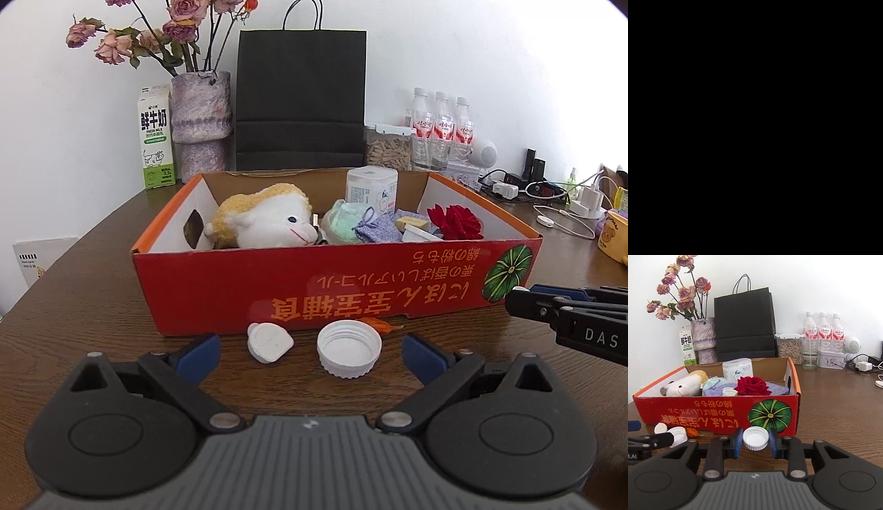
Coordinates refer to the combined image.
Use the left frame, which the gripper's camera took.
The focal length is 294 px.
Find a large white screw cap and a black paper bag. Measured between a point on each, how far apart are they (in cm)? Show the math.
Large white screw cap: pixel (350, 353), depth: about 17.7 cm
Black paper bag: pixel (299, 97), depth: about 49.8 cm
Offset in the image plane: about 37.6 cm
Depth offset = 49.8 - 17.7 = 32.1 cm
Total distance = sqrt(offset in the image plane^2 + depth offset^2) = sqrt(37.6^2 + 32.1^2) = 49.4 cm
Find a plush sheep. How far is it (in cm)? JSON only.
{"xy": [270, 220], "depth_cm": 22.0}
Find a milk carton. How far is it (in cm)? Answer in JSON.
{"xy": [156, 137], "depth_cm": 51.9}
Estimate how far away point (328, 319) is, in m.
0.203
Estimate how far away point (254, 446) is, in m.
0.050
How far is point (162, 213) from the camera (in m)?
0.215
